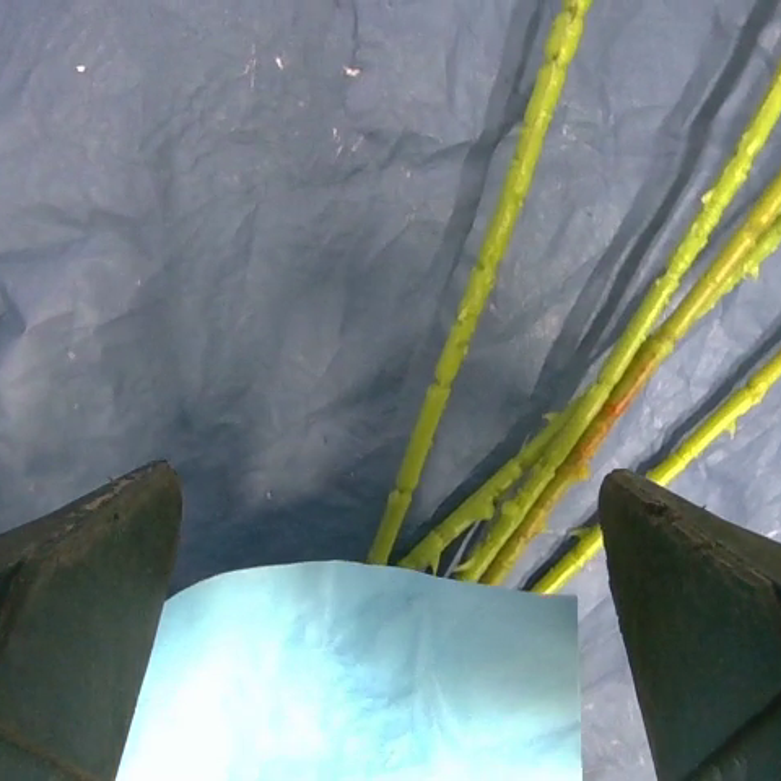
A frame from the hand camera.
Tell me the gap between the fingertips and the blue paper seen at x=344, y=671.
(a) 12 cm
(b) 6 cm
(c) 4 cm
(d) 8 cm
Answer: (c) 4 cm
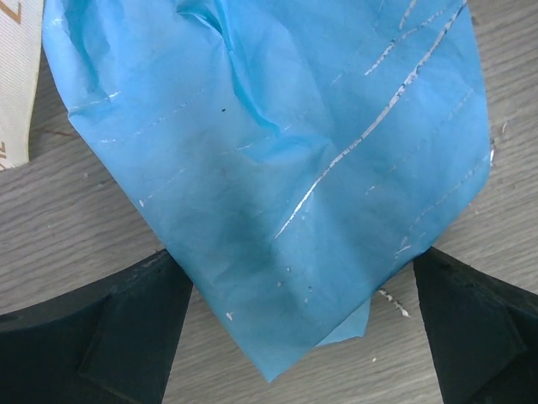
Tell me the gap between the fingertips and the blue paper seen at x=277, y=118.
(a) 1 cm
(b) 6 cm
(c) 14 cm
(d) 3 cm
Answer: (b) 6 cm
